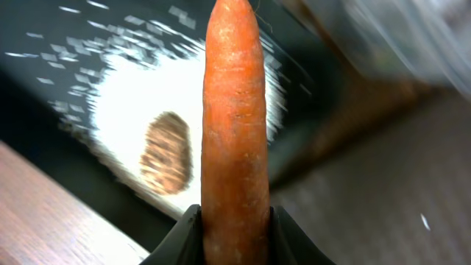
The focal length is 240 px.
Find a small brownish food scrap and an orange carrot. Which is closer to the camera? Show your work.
Small brownish food scrap: at (165, 162), depth ≈ 19.9 cm
Orange carrot: at (234, 177), depth ≈ 7.7 cm
Compare the depths: 7.7 < 19.9
Closer: orange carrot
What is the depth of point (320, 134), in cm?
20.0
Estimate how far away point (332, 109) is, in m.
0.196
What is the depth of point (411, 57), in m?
0.187
